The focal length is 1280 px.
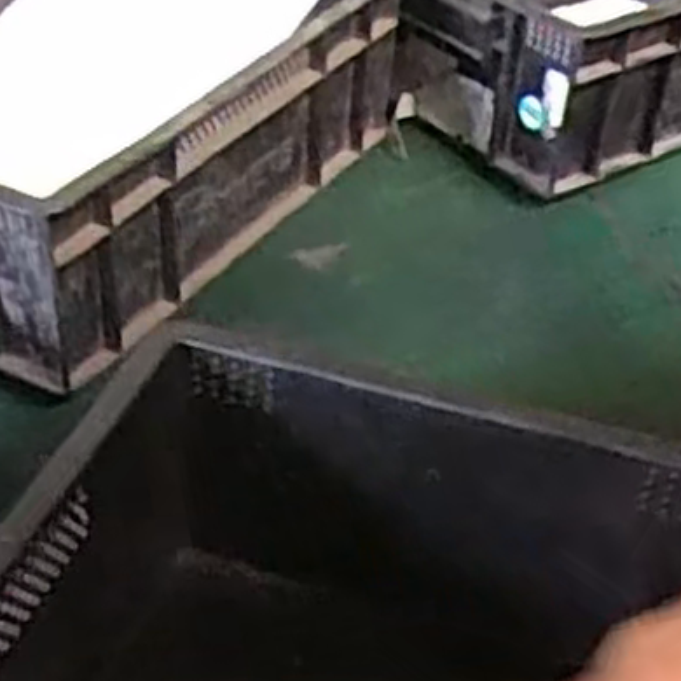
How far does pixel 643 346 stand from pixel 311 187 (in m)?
0.22

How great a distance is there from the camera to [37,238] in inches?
22.29

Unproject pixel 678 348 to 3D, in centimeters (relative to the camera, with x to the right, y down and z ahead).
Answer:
(18.7, 0.5, 71.6)

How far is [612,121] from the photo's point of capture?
82.1 cm

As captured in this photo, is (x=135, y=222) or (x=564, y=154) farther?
(x=564, y=154)

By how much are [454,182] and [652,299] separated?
15.3cm

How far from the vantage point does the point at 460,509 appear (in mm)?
510

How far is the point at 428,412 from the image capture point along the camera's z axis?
483mm

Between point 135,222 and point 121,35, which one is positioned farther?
point 121,35

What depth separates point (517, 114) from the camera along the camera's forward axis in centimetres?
82.2

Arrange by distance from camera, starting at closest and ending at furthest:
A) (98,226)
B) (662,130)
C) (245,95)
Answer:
(98,226) < (245,95) < (662,130)

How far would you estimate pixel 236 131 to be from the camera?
2.254 feet

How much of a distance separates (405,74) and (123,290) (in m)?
0.31

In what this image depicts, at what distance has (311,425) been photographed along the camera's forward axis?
0.51 m

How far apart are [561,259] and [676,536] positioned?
0.32m

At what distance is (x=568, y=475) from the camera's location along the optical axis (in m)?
0.48

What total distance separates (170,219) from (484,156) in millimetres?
267

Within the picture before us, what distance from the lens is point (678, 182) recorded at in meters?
0.86

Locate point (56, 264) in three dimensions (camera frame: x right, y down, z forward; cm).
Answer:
(-12.9, -3.4, 58.0)

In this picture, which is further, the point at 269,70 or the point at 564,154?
the point at 564,154

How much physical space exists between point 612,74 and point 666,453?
1.240 ft

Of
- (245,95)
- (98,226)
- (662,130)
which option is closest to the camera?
(98,226)

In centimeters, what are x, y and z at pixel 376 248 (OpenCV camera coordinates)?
(2.1, -5.4, 76.2)
